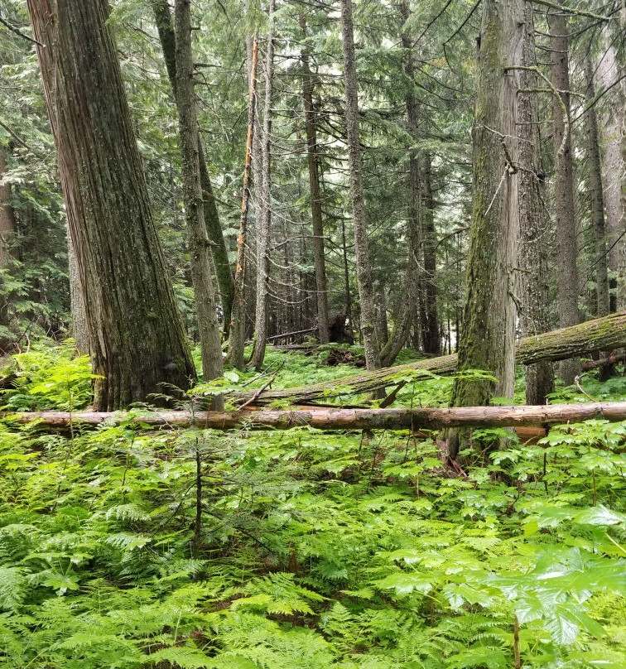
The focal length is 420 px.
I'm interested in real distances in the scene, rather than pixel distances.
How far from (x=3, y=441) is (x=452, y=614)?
3.79 m

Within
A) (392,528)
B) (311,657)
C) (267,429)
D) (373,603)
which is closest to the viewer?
(311,657)

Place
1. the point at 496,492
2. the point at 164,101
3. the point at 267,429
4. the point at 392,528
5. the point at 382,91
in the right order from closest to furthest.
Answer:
the point at 392,528
the point at 496,492
the point at 267,429
the point at 164,101
the point at 382,91

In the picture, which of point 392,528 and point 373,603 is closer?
point 373,603

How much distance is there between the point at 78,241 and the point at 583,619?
5494mm

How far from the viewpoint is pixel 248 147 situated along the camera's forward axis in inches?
423

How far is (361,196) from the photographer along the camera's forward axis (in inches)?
308

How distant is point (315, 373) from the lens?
1183 centimetres

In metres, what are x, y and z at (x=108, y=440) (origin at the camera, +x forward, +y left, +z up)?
(3.95, 1.94, -1.01)

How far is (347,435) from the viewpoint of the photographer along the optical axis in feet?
17.1

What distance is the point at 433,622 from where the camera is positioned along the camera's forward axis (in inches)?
86.7

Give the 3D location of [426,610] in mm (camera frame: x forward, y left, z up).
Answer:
(2355, -640, -1563)

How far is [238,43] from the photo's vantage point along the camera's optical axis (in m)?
10.8

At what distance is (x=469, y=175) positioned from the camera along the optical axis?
1720cm

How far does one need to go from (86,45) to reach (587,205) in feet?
55.9

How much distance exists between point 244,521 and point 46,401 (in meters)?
4.53

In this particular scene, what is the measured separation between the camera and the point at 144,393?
484 cm

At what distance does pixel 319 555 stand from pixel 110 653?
50.5 inches

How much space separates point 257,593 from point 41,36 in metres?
6.24

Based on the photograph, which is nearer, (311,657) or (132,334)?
(311,657)

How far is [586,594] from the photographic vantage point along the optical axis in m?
1.06

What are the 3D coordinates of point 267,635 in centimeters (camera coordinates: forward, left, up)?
(182, 20, -131)

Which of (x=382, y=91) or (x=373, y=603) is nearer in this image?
(x=373, y=603)
